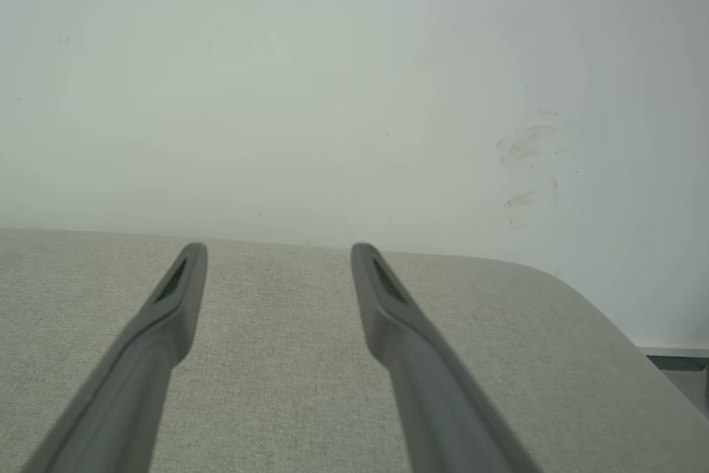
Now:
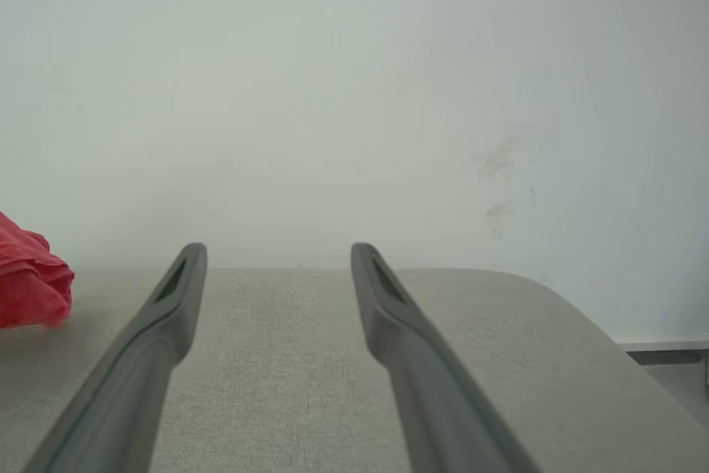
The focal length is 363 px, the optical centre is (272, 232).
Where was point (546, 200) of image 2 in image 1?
[567, 193]
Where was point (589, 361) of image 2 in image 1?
[609, 361]
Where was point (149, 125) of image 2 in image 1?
[159, 84]
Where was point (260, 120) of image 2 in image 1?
[277, 87]
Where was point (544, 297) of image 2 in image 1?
[562, 291]
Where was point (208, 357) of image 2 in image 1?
[210, 329]
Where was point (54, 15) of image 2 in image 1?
out of view
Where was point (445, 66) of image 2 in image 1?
[478, 41]
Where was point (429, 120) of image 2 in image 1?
[455, 99]
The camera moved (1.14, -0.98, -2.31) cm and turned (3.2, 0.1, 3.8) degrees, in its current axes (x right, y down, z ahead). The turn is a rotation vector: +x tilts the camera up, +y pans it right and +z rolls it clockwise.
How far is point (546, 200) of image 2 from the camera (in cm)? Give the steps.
Match in image 1: (567, 193)
Lens distortion: too large to triangulate
Depth ≈ 62.8 cm
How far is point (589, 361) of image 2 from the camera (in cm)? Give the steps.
Match in image 1: (609, 361)
Lens distortion: too large to triangulate
Depth ≈ 33.7 cm
